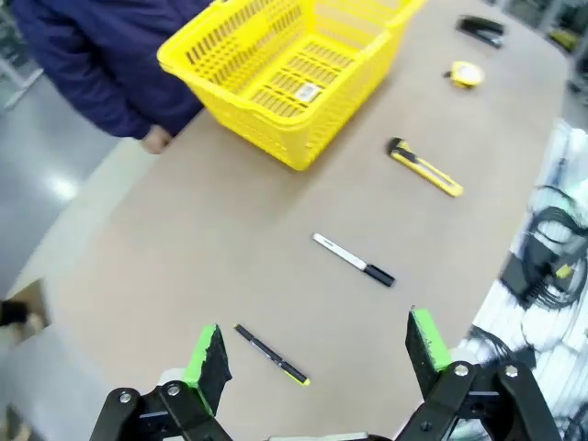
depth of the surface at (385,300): 17.9 in
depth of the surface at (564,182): 26.7 in
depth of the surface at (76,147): 68.8 in
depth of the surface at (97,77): 22.1 in
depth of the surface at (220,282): 19.1 in
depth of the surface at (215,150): 22.1 in
